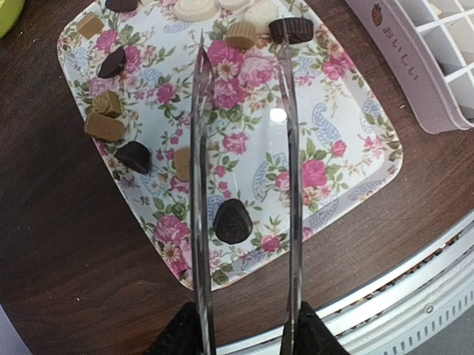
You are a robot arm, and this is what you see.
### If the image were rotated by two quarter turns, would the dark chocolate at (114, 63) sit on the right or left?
Right.

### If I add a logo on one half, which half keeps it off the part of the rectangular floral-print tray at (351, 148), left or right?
Left.

